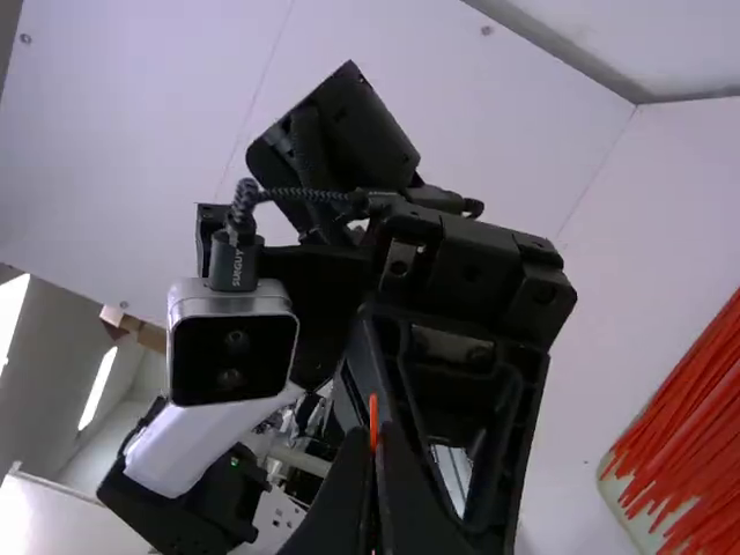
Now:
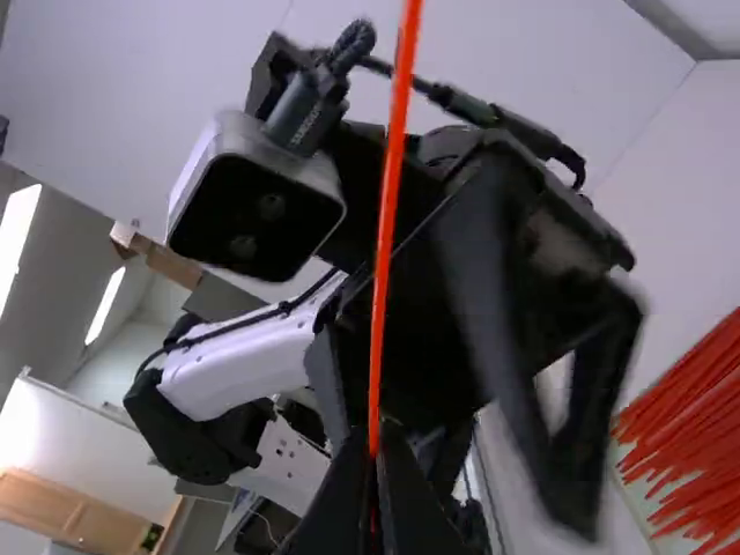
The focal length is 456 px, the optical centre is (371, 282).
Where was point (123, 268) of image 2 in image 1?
[114, 348]
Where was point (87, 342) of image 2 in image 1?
[80, 428]
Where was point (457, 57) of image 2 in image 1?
[417, 122]
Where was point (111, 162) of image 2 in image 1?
[98, 249]
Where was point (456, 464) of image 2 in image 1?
moved
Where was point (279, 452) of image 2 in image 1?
[275, 523]
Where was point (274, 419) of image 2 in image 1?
[269, 489]
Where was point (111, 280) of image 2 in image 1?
[103, 362]
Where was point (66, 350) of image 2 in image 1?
[58, 439]
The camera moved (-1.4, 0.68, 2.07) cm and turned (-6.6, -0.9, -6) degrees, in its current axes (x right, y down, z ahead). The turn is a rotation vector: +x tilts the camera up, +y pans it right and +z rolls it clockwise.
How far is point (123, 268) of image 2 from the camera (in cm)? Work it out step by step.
Same point in image 1: (114, 348)
Lens distortion: small
With the camera's turn undone = (114, 348) rotated by (6.6, 0.9, 6) degrees = (122, 268)
Disparity in x = 122 - 123 = -1 px, too small to triangulate
Depth ≈ 410.1 cm
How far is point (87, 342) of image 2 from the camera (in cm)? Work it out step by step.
Same point in image 1: (80, 428)
Lens distortion: small
With the camera's turn undone = (80, 428) rotated by (6.6, 0.9, 6) degrees = (87, 342)
Disparity in x = 87 - 87 = 0 px, too small to triangulate
Depth ≈ 420.5 cm
